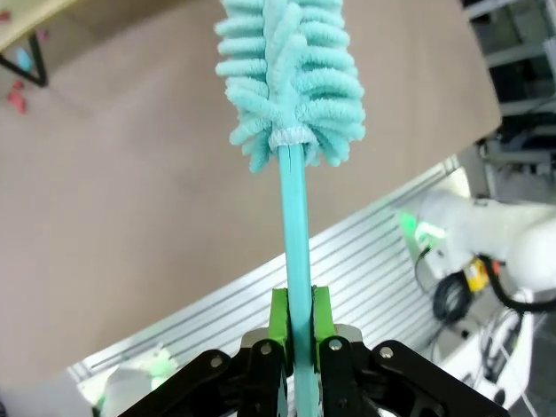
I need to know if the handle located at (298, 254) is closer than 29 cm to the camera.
yes
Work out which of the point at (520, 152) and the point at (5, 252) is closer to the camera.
the point at (5, 252)
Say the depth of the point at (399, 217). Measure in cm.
71.1 cm
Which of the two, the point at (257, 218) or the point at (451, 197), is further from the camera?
the point at (451, 197)
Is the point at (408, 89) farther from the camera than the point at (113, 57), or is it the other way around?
the point at (408, 89)
